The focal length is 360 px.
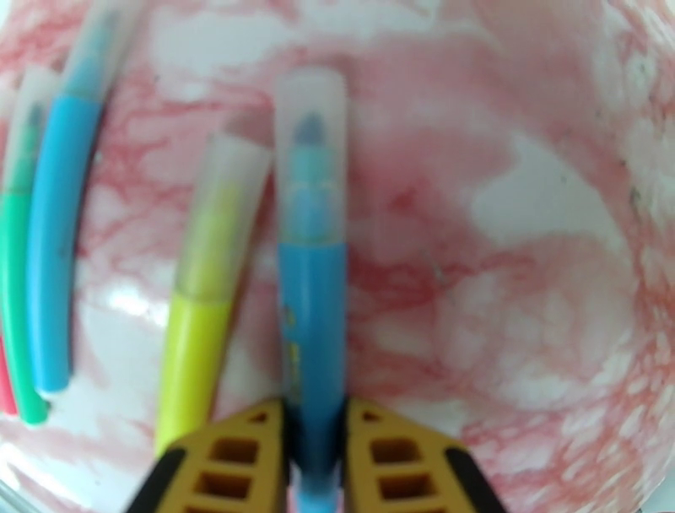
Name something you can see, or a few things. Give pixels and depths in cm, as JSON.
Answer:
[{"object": "pink marbled counter", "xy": [506, 253], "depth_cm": 8.4}, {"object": "blue pen", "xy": [313, 278], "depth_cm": 7.2}, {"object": "yellow pen", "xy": [199, 337], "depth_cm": 7.8}]

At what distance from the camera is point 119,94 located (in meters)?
0.076

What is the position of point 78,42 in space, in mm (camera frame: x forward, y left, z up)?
(71, 72, 60)

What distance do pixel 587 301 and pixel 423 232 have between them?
66mm

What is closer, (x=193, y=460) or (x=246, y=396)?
(x=193, y=460)

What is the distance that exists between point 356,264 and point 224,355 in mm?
43

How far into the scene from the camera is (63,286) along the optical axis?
0.080 metres

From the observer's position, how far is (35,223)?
0.070 meters

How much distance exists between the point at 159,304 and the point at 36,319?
0.043 metres

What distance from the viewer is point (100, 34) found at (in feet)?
0.232

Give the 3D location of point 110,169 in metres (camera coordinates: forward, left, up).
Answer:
(0.080, 0.056, 0.020)

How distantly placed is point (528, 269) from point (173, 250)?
96 millimetres

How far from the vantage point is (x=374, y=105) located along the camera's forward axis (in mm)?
77

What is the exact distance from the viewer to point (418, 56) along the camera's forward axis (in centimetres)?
7.4

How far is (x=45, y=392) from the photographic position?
0.264ft

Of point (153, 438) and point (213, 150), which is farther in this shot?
point (153, 438)

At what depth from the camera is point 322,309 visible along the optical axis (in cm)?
7.3
